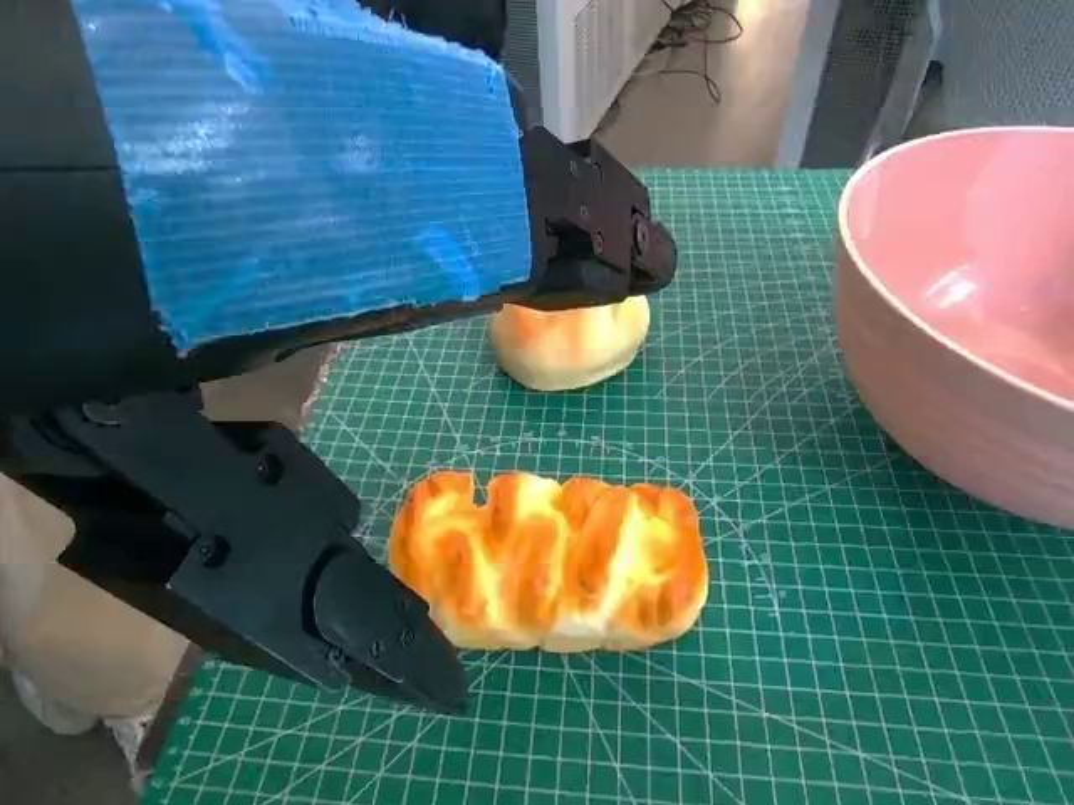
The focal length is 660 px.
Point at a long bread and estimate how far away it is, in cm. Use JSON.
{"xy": [546, 559], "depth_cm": 22.0}
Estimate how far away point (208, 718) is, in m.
0.232
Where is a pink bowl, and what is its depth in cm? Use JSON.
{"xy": [972, 319], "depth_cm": 33.5}
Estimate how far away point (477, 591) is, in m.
0.219
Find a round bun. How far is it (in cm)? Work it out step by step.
Location: (571, 339)
Edges: (495, 350), (645, 340)
Size in pixels = sqrt((645 - 495)^2 + (350 - 340)^2) = 150 px
Real size ≈ 7.5 cm
Depth = focal length * real size / size in pixels = 660 * 7.5 / 150 = 33.0 cm
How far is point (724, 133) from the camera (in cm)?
188.6
